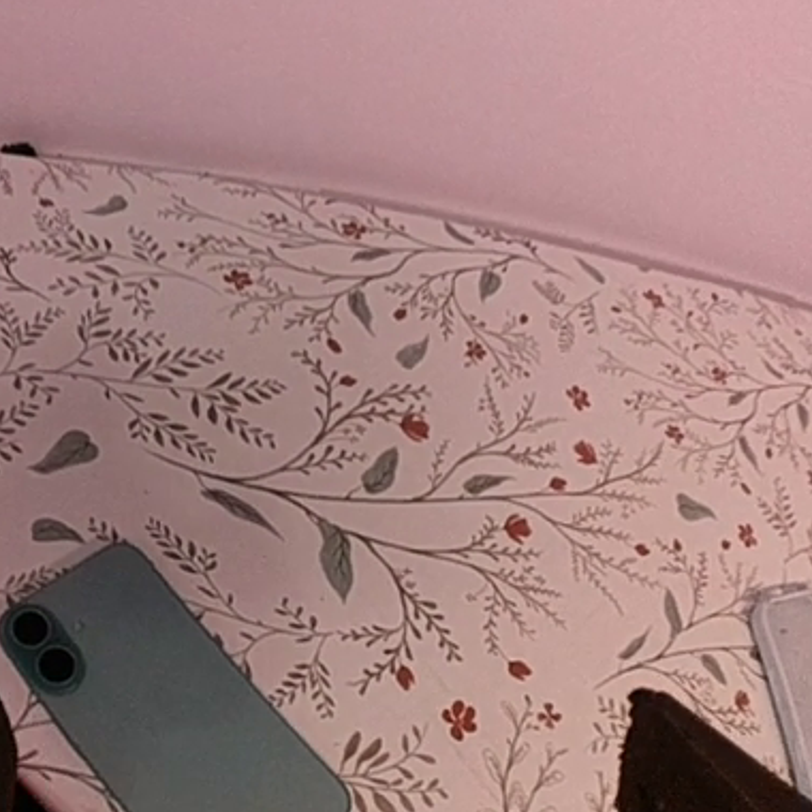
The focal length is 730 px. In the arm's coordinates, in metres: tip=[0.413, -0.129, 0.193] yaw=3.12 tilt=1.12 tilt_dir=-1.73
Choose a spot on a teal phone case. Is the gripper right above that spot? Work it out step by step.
Teal phone case: pixel (225, 789)
Spot straight below the gripper: (178, 808)
Gap right in the image ≈ 0.018 m
Gap up in the image ≈ 0.009 m
Image right, in the arm's axes = (cos(yaw), sin(yaw)) = (cos(3.12), sin(3.12)) = (-1.000, 0.022)
Image up, in the arm's axes = (-sin(yaw), cos(yaw)) = (-0.022, -1.000)
Move = gap right × image right + gap up × image up = 0.018 × (-1.000, 0.022) + 0.009 × (-0.022, -1.000) = (-0.018, -0.009) m
Target = tip + move = (0.413, -0.129) + (-0.018, -0.009) = (0.395, -0.138) m
Length of the move = √((-0.018)² + (-0.009)²) = 0.02012 m
Lined up (within 0.02 m)? 0.02012 ≥ 0.02, so no
